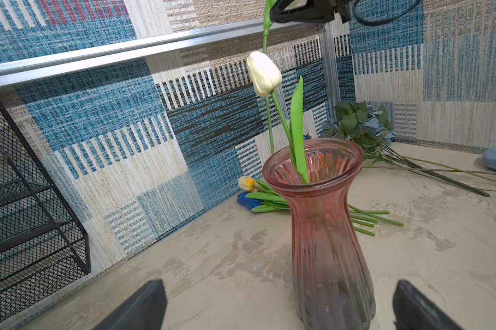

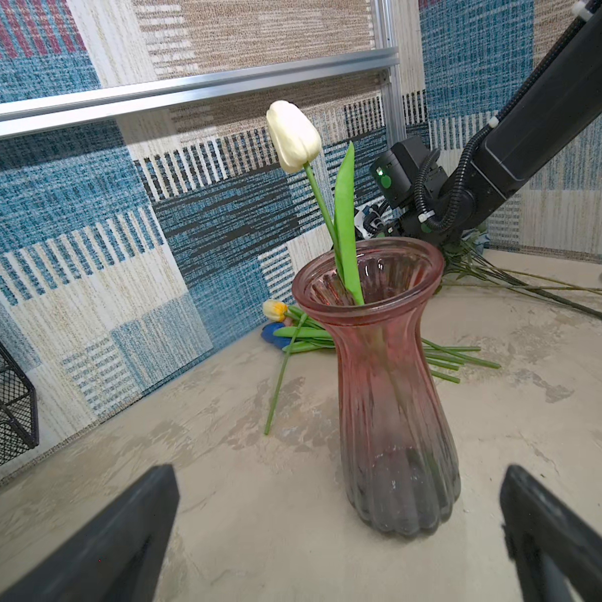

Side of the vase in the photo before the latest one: right.
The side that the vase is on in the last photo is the right.
